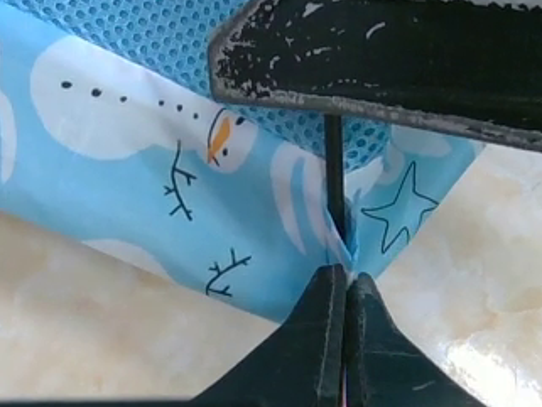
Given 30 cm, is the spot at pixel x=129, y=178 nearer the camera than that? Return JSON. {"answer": true}
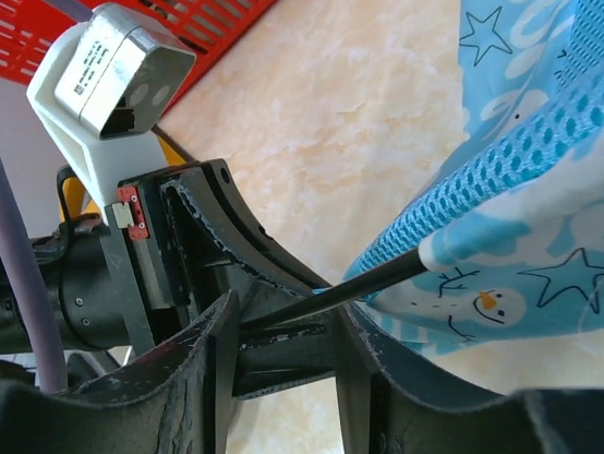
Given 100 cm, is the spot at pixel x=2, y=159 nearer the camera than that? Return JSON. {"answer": true}
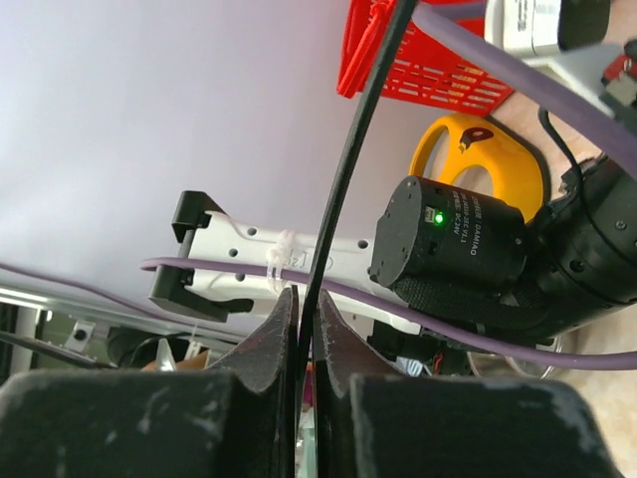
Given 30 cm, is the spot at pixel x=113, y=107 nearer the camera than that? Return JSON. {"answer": false}
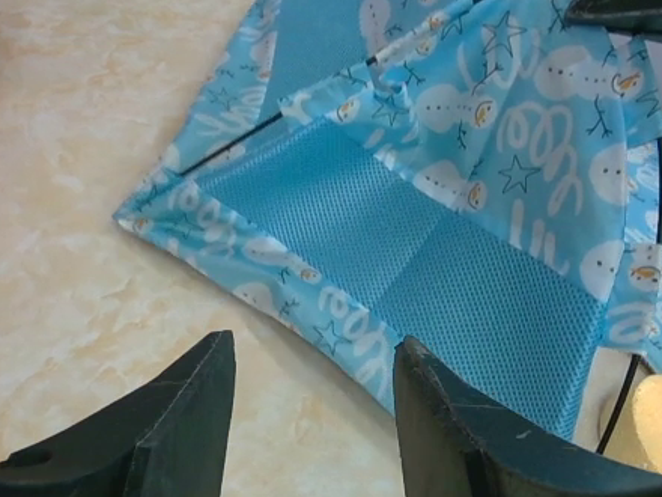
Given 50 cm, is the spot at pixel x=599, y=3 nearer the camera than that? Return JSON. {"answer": true}
